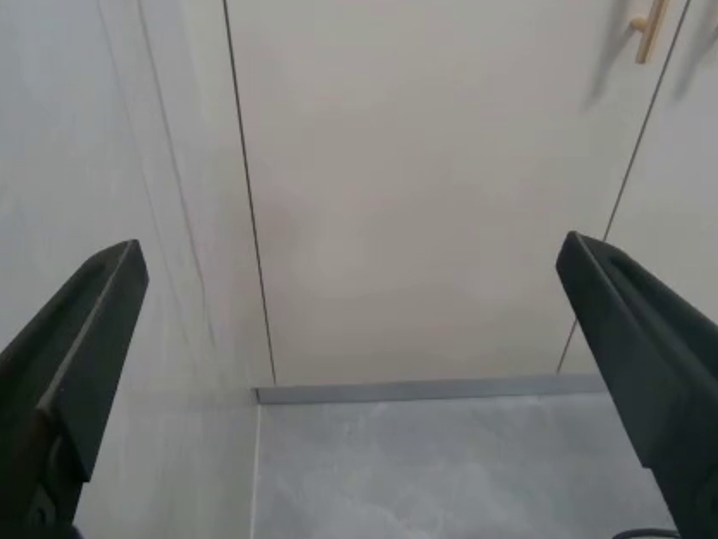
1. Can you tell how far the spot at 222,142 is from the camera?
49.6 centimetres.
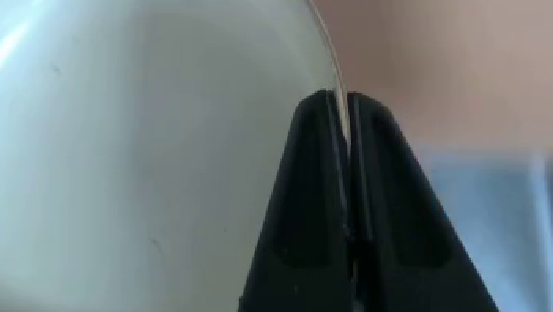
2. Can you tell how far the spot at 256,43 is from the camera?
16.3 centimetres.
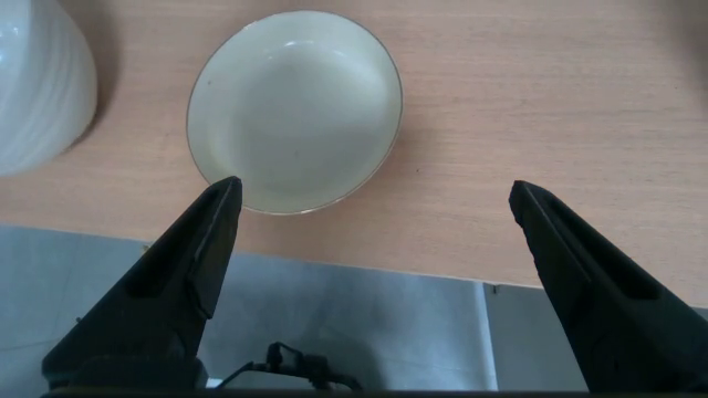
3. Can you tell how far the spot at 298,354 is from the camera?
96.1 centimetres.
